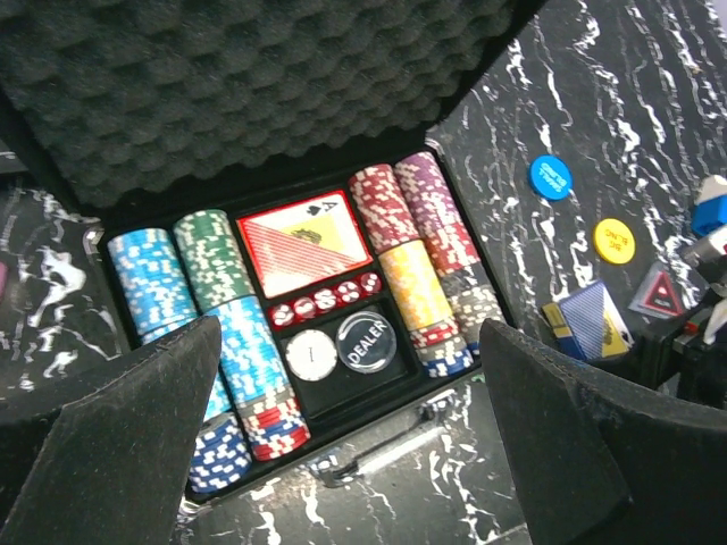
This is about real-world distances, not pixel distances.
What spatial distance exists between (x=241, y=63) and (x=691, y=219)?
55.4 cm

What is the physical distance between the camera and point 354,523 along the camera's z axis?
0.344m

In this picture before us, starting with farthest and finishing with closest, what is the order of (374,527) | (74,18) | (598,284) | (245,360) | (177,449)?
(598,284) > (374,527) > (245,360) > (74,18) > (177,449)

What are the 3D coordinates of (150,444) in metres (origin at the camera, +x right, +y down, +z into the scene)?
(-0.046, 0.038, 0.099)

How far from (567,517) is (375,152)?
1.062 feet

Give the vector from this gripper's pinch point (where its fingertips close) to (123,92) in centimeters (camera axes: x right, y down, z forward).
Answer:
(-11.1, -10.7, 6.4)

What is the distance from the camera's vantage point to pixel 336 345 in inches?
14.21

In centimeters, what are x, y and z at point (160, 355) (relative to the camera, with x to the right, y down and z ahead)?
(-4.6, 1.9, 10.5)

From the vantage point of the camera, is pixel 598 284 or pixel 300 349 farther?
pixel 598 284

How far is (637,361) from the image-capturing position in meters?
0.339

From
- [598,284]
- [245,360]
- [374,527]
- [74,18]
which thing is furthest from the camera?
[598,284]

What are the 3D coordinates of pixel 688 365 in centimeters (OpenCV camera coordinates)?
(24.0, 6.4, 31.6)

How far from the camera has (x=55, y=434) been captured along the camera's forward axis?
67 mm

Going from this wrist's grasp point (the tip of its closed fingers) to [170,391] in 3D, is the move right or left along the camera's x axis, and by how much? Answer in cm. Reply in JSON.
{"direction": "left", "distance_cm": 4.4}

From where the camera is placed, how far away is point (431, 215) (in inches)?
14.72

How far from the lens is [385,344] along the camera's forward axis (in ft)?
1.216

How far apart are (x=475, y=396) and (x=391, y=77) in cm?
27.4

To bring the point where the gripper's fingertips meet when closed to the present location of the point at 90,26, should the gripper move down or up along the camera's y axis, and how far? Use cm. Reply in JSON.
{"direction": "up", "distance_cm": 11.6}

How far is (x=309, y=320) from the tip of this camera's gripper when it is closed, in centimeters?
20.2

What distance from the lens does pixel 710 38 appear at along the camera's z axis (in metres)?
0.623

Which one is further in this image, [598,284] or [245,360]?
[598,284]

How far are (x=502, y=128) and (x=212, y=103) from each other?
333 millimetres

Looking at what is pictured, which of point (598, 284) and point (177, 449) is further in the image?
point (598, 284)

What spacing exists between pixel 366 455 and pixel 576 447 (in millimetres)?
289

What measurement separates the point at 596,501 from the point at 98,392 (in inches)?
3.68

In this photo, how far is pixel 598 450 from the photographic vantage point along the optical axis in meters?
0.079

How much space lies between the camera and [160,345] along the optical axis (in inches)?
4.42
